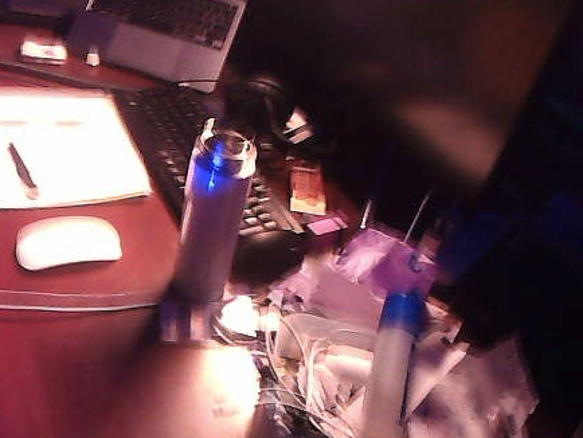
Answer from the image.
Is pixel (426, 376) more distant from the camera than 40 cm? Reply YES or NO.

YES.

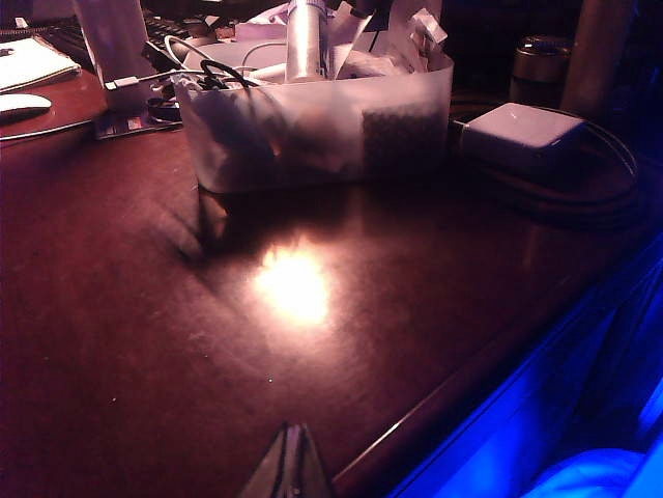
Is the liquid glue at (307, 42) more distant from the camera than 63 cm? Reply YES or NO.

NO.

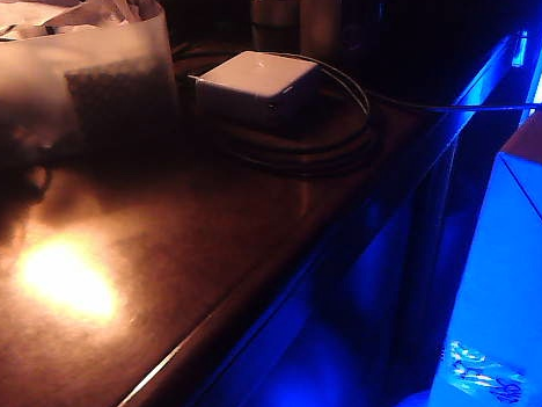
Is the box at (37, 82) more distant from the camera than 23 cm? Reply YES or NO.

YES.

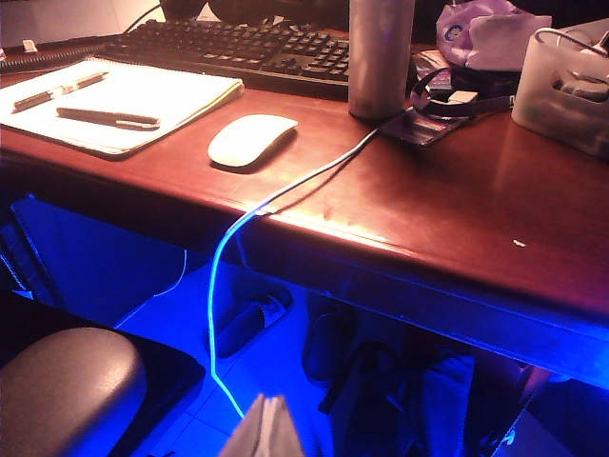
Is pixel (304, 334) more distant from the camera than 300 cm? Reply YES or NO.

NO.

